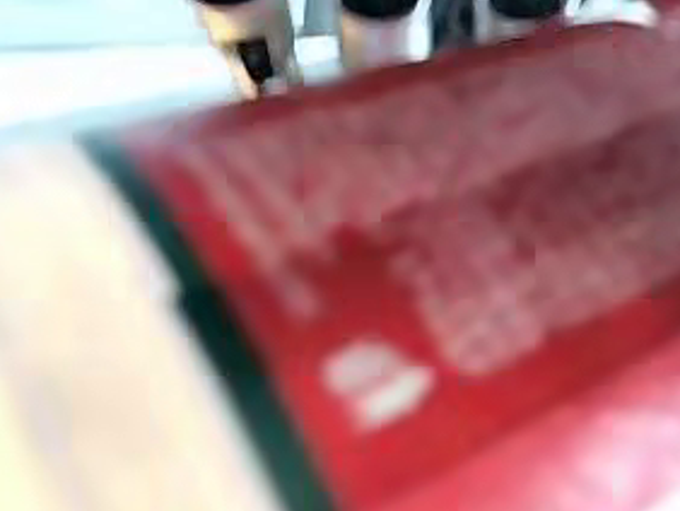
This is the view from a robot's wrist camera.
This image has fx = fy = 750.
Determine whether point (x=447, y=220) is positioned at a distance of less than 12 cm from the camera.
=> yes
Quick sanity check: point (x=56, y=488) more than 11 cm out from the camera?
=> no
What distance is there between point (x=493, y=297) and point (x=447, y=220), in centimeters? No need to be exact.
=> 1 cm
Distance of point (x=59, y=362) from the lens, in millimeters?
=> 68 mm
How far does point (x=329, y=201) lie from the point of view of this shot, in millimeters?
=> 76 mm
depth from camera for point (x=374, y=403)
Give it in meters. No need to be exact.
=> 0.07 m
